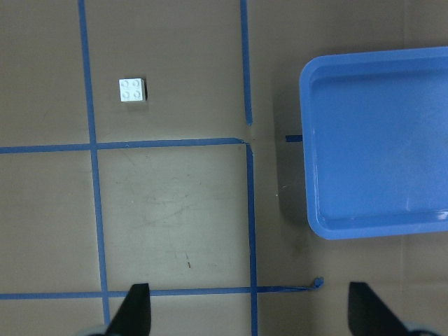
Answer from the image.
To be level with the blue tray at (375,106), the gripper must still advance 13.9 in.
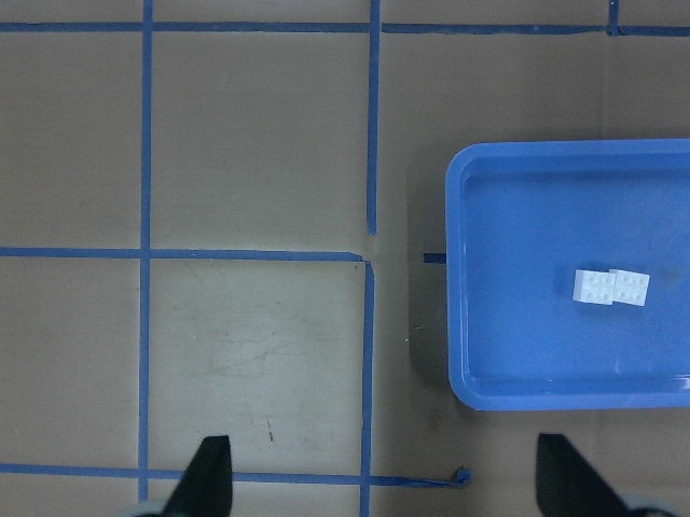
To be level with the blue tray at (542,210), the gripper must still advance 14.8 in.
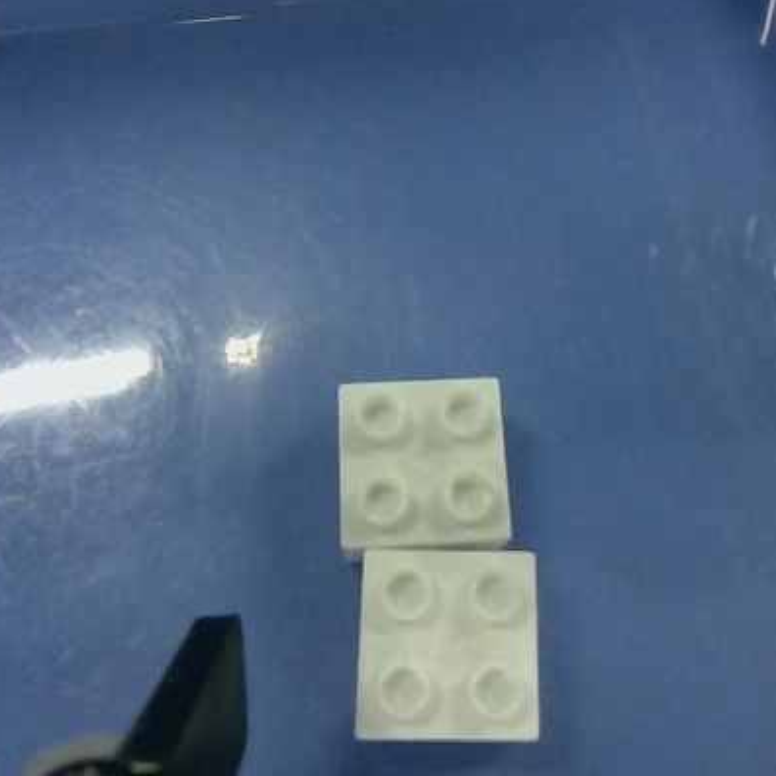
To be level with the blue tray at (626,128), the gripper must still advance 3.3 in.
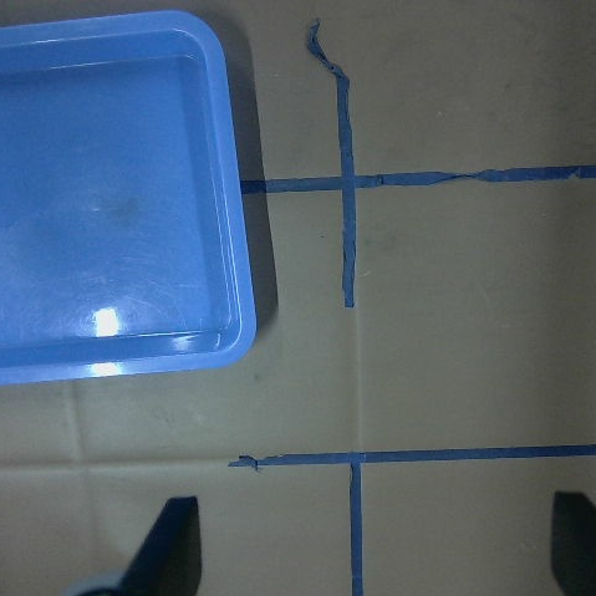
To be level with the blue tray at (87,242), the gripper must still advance 12.6 in.
